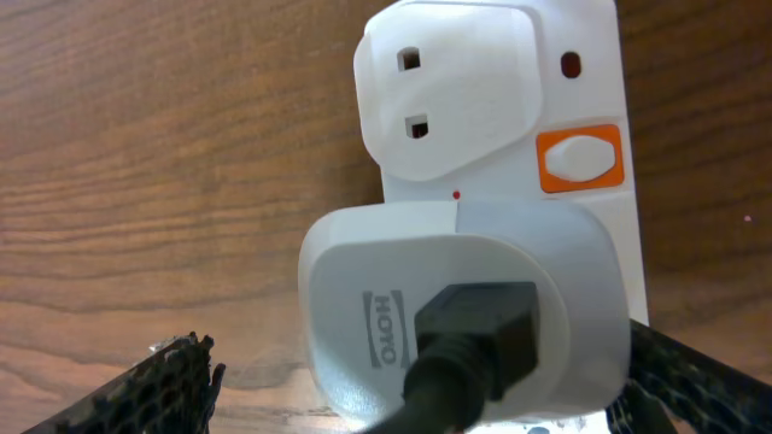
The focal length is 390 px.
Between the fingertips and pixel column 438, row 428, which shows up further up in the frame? The fingertips
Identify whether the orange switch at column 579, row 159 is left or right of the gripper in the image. right
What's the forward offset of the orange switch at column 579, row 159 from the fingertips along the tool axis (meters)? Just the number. 0.02
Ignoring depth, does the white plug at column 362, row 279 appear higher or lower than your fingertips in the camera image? Higher
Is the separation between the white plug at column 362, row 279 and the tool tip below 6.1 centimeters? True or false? True
